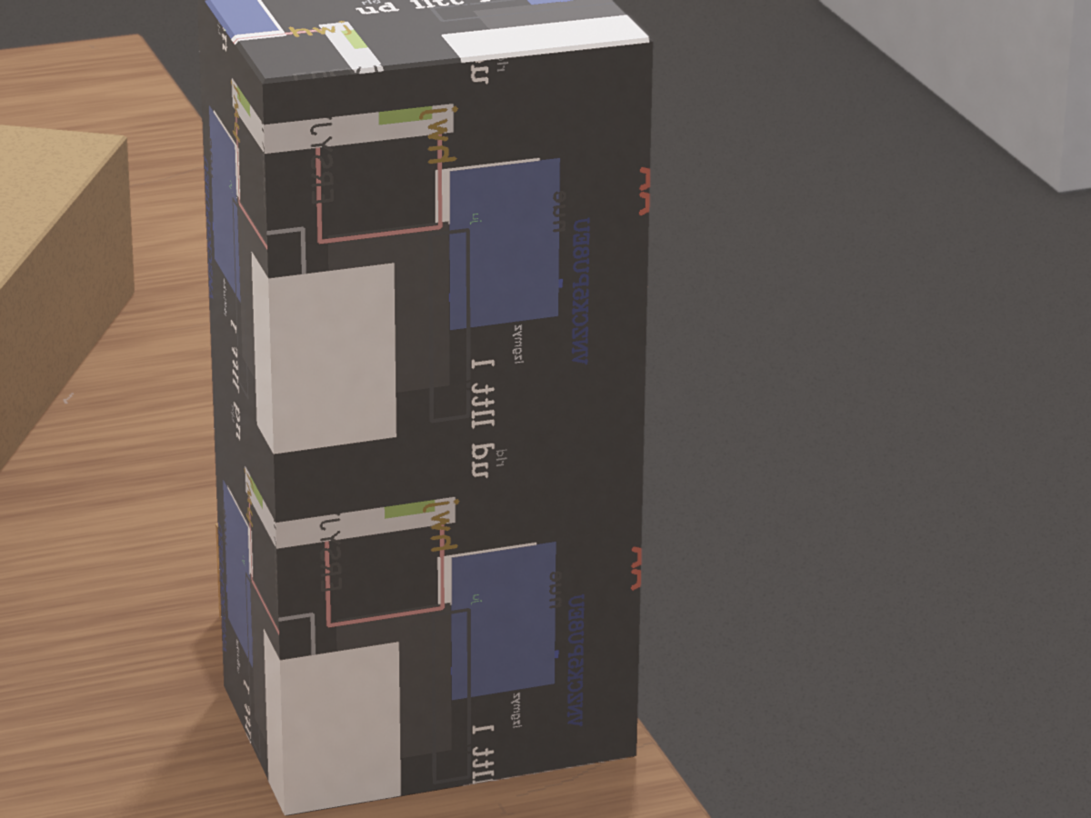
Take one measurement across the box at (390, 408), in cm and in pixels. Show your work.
Real span ≈ 10.1 cm
Opposite edges: (213, 408), (644, 408)
Span in the image = 644 − 213 = 431 px
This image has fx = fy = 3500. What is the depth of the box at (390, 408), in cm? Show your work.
Distance from the camera = focal length × real span / span in the image = 3500 × 10.1 / 431 = 82.0 cm
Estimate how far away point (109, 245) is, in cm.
100.8
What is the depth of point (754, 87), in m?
3.017
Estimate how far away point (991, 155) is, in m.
2.883
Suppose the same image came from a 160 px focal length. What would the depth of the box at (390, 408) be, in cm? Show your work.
Distance from the camera = focal length × real span / span in the image = 160 × 10.1 / 431 = 3.7 cm
